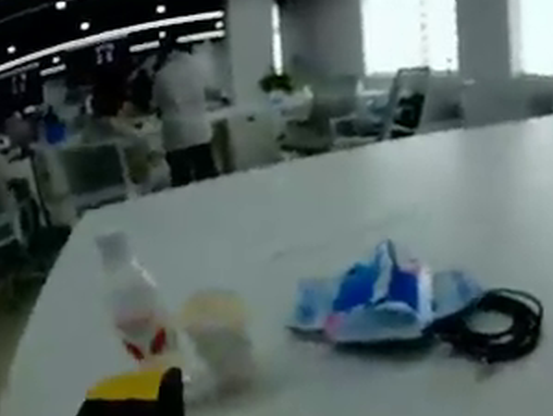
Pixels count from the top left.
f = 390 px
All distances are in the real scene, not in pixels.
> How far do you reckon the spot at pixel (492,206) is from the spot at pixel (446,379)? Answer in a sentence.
That's roughly 16.4 centimetres.
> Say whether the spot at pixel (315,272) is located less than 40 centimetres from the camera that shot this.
Yep
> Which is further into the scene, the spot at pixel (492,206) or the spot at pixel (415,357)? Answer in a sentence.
The spot at pixel (492,206), it's more distant.
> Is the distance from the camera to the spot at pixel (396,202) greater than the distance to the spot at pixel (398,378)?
Yep
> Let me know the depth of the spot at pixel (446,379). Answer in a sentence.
Its depth is about 20.2 centimetres.
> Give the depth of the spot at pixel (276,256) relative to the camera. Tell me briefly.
Roughly 30.1 centimetres.
